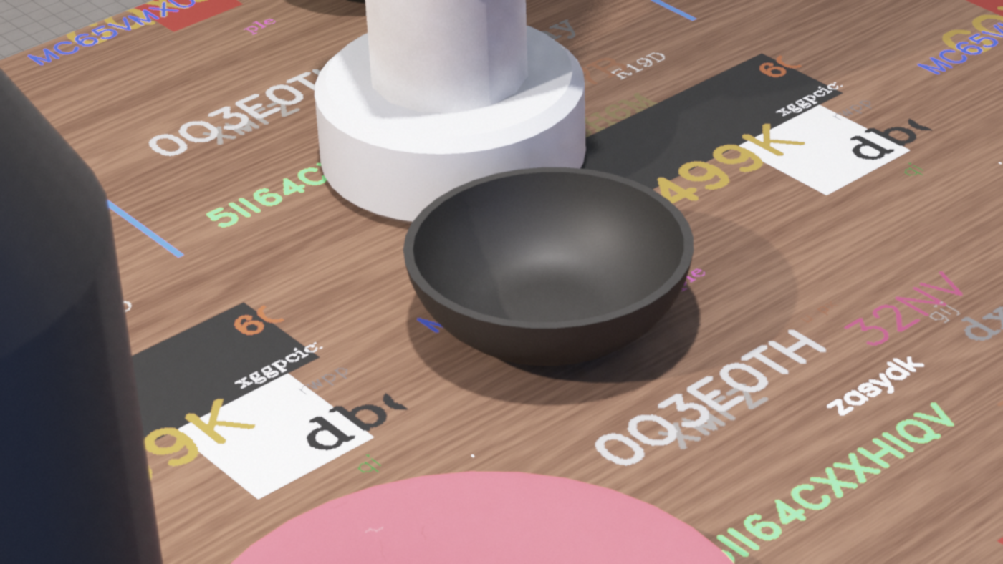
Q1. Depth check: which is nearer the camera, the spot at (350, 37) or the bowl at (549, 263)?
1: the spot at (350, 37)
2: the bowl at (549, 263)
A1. 2

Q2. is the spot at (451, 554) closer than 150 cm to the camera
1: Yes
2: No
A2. 1

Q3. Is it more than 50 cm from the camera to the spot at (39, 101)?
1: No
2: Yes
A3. 2

